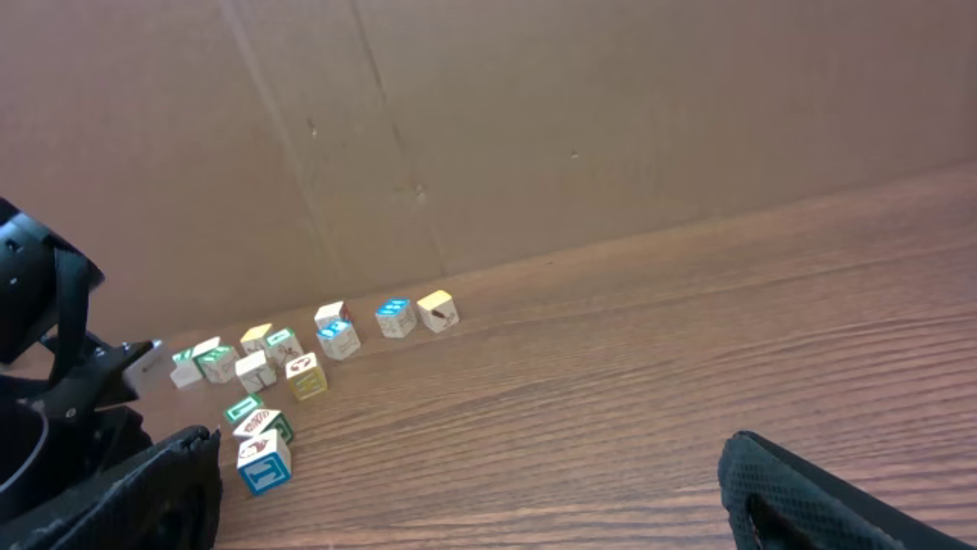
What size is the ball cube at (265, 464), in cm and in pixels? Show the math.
Physical span ≈ 4.0 cm
Edges: (252, 439), (276, 485)
Span in the image = √((276 - 252)² + (485 - 439)²) = 52 px
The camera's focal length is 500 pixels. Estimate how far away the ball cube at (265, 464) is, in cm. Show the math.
Distance from the camera = focal length × physical span / span in the image = 500 × 4.0 / 52 = 38.5 cm
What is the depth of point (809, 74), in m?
0.51
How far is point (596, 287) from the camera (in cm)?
51.7
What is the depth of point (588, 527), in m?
0.28
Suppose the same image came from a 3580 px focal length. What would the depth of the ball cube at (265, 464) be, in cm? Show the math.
Distance from the camera = focal length × physical span / span in the image = 3580 × 4.0 / 52 = 275.4 cm
